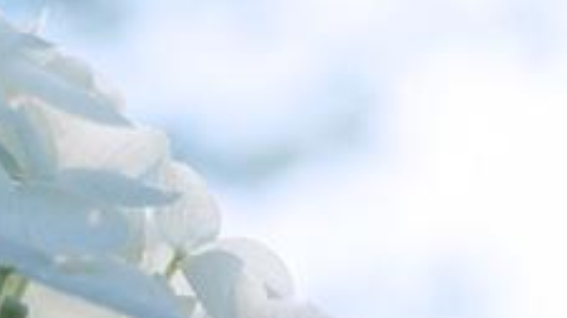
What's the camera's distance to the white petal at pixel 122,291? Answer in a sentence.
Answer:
I'd say 0.287 metres.
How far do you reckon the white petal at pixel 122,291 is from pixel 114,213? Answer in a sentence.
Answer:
The distance is about 0.012 metres.
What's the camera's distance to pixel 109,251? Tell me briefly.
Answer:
Looks like 0.293 metres.
